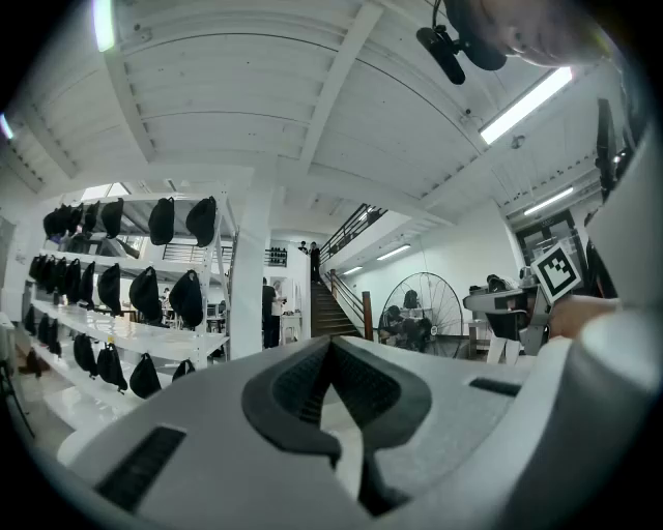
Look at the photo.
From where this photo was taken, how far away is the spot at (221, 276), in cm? 92.5 cm
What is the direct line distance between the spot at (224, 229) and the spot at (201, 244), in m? 0.532 m
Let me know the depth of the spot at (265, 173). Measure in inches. 55.2 in
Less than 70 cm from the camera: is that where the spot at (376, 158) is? Nope
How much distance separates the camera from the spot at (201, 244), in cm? 65.3 cm
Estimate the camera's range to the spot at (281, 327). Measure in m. 3.544 m
